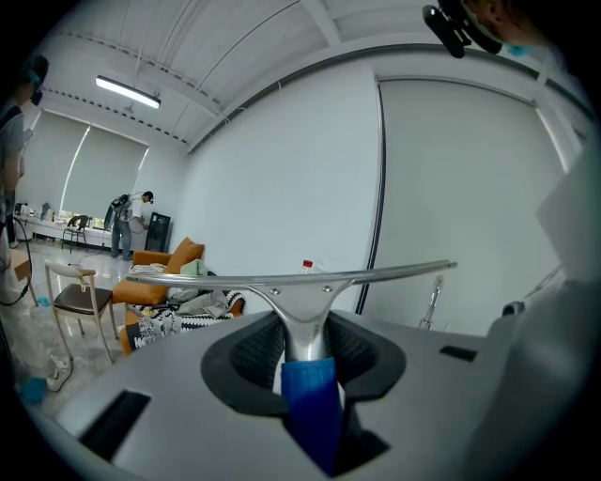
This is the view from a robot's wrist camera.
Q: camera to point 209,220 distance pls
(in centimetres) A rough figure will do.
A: 133
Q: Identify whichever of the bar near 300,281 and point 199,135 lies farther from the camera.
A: point 199,135
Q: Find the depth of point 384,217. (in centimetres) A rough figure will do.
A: 66
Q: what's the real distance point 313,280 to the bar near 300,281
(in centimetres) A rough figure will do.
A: 1
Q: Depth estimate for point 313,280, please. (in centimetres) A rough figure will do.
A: 11
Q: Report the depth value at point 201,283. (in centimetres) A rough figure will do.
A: 11
